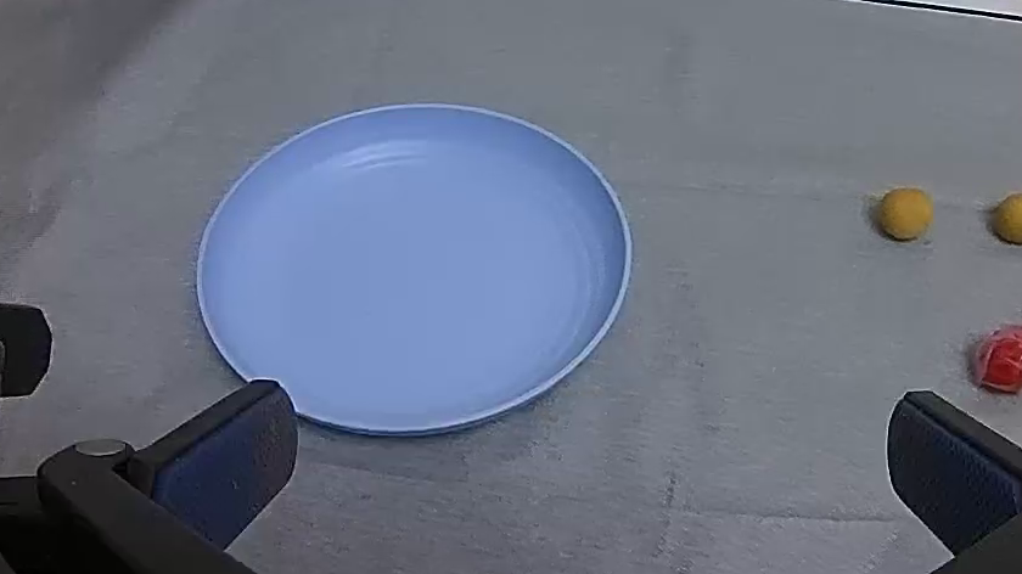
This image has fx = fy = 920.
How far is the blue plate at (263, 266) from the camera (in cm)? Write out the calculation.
Real size ≈ 20.4 cm
Edge pixels: (196, 271), (629, 271)
Apparent size = 629 − 196 = 433 px
Distance from the camera = focal length × real size ÷ apparent size = 920 × 20.4 ÷ 433 = 43.3 cm
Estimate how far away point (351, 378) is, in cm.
38.4
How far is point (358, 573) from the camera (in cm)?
32.2
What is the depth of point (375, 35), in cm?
57.8
